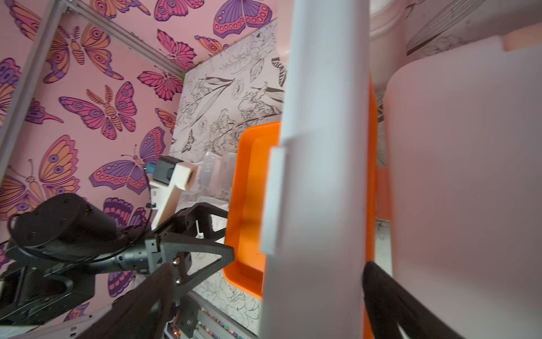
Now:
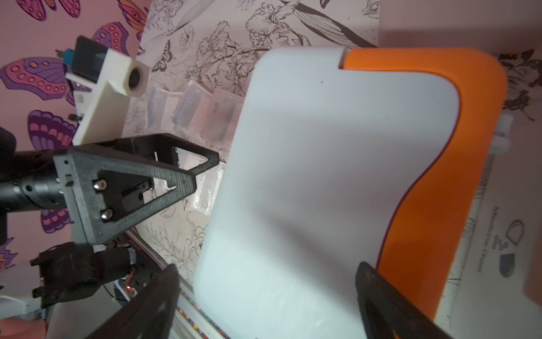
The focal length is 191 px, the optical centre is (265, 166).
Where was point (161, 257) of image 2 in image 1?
[198, 295]
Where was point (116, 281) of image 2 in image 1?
[166, 328]
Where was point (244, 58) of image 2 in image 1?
[240, 128]
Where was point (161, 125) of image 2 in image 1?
[190, 188]
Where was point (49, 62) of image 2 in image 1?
[117, 163]
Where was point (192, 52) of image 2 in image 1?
[207, 133]
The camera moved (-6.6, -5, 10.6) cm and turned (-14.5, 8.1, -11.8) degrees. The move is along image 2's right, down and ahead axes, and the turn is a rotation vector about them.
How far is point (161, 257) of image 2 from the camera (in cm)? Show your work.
In image 1: (198, 295)
Lens distortion: small, but non-square pixels can throw off triangulation
Depth by eye ≈ 41.0 cm
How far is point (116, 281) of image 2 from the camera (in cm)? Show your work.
In image 1: (166, 328)
Lens distortion: small, but non-square pixels can throw off triangulation
Depth by eye ≈ 46.0 cm
